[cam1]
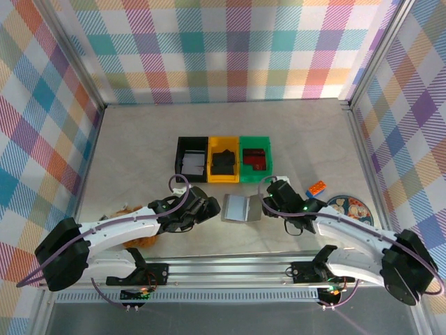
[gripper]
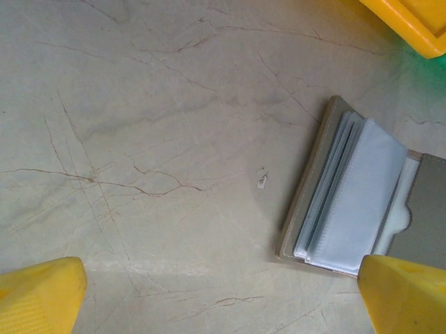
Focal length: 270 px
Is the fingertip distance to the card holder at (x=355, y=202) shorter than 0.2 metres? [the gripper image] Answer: Yes
